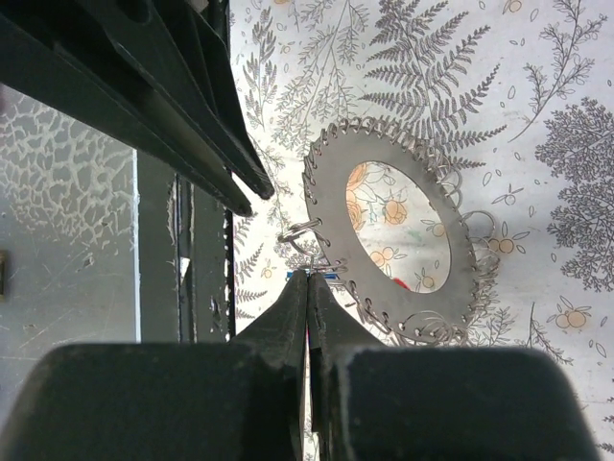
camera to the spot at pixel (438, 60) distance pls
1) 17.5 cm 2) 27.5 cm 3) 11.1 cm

2

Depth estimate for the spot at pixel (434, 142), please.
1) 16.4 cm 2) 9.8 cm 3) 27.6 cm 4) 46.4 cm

3

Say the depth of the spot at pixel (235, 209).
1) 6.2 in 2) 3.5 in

1

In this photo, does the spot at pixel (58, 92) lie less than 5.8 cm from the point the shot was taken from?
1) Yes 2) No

2

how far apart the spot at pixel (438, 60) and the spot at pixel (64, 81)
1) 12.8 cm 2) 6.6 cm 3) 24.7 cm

3

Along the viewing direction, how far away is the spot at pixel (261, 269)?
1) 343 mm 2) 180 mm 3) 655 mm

1

